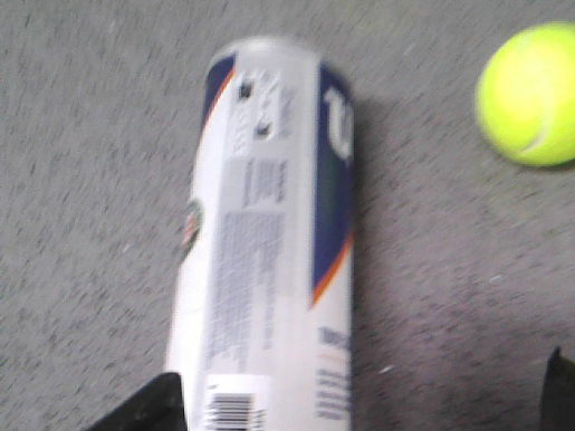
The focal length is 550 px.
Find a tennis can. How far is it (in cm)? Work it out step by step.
Location: (268, 291)
Edge pixels: (176, 285), (352, 288)
Span in pixels = sqrt((352 - 176)**2 + (288 - 285)**2) = 176 px
Real span ~ 7.3 cm
Distance from the camera = focal length * real span / span in pixels = 550 * 7.3 / 176 = 22.8 cm
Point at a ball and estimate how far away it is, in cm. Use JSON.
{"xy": [549, 94], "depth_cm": 24.5}
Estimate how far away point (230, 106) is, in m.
0.25
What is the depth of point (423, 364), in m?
0.26
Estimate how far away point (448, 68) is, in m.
0.33
